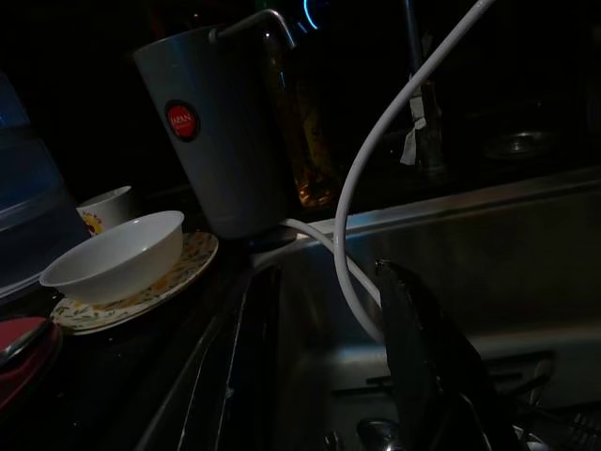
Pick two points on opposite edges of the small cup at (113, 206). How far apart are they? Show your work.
Physical size ≈ 7.8 cm
Edge pixels: (83, 220), (133, 199)
Apparent size = √((133 − 83)² + (220 − 199)²) = 54 px
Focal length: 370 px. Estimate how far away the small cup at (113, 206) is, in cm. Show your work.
Depth = focal length × physical size / apparent size = 370 × 7.8 / 54 = 53.4 cm
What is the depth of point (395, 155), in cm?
54.2
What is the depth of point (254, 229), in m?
0.483
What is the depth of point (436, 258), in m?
0.463
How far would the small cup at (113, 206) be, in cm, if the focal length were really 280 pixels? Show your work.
Depth = focal length × physical size / apparent size = 280 × 7.8 / 54 = 40.4 cm
